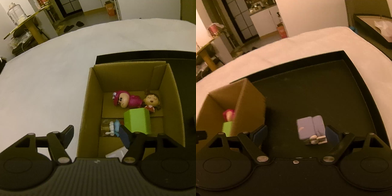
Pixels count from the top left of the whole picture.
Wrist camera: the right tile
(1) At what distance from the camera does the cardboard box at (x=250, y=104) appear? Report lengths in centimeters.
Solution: about 20.2 centimeters
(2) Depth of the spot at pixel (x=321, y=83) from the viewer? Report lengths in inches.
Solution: about 10.8 inches
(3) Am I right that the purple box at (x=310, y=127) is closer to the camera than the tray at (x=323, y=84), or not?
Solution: yes
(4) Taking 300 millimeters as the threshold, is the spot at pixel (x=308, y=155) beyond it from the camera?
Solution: no
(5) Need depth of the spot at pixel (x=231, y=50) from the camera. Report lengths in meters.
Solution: about 2.581 meters
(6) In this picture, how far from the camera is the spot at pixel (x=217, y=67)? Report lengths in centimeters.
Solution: about 100.0 centimeters
